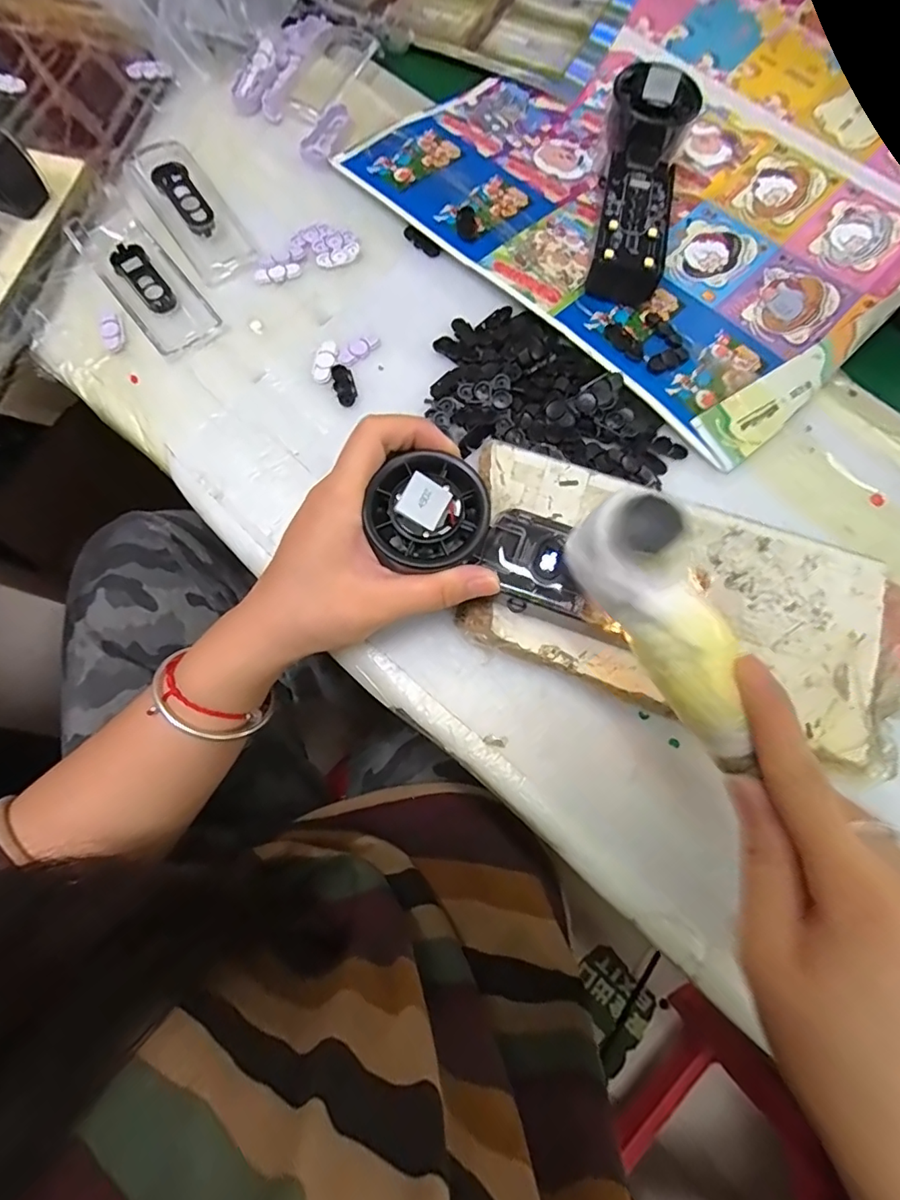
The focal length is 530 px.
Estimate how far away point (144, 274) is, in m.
0.337
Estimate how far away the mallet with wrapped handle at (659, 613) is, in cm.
20.0
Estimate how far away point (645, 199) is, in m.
0.323
